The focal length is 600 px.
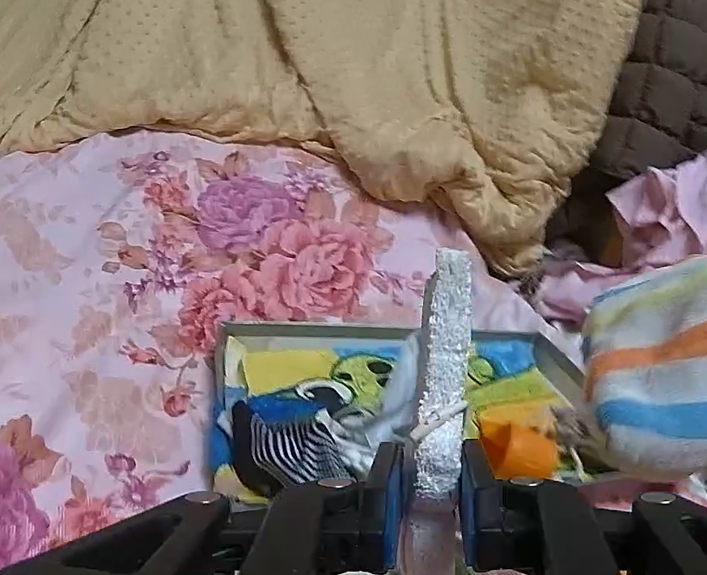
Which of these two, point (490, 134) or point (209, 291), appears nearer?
point (209, 291)

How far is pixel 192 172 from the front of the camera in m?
0.73

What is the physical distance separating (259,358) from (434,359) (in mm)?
450

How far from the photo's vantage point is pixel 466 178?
788 mm

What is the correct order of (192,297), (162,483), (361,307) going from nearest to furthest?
1. (162,483)
2. (192,297)
3. (361,307)

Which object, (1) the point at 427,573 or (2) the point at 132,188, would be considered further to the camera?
(2) the point at 132,188

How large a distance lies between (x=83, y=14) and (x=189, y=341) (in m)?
0.56

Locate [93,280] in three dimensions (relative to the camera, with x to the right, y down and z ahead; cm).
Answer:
(-26.2, -0.9, 56.9)

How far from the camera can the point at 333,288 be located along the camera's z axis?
71.2 cm

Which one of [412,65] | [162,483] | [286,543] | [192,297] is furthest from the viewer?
[412,65]

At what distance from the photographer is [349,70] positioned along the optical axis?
2.868 feet

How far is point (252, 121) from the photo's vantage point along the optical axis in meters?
0.79

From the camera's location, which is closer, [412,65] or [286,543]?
[286,543]

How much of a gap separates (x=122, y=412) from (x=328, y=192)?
44.1 cm

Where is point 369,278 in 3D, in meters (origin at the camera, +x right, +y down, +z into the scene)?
(0.019, -0.010, 0.740)

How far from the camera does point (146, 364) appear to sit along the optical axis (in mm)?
511

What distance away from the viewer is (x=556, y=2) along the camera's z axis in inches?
32.84

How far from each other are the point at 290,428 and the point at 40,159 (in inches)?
19.85

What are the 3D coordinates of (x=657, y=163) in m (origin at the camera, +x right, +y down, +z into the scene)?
(0.442, -0.187, 0.800)

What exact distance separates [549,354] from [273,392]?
309 mm

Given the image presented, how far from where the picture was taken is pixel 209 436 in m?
0.46

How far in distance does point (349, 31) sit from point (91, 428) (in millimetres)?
740

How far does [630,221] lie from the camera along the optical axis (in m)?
0.79
